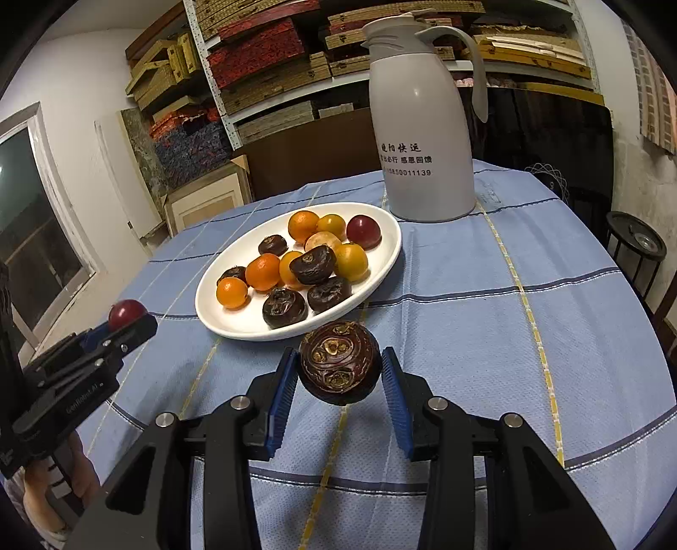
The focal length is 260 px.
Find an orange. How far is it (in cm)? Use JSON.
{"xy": [262, 273], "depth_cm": 27.7}
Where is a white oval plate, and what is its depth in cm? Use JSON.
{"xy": [245, 323], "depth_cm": 26.3}
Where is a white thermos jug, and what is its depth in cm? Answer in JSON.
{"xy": [417, 108], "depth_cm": 24.8}
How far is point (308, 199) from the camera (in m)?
0.528
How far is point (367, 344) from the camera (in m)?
0.115
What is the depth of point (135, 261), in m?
1.135
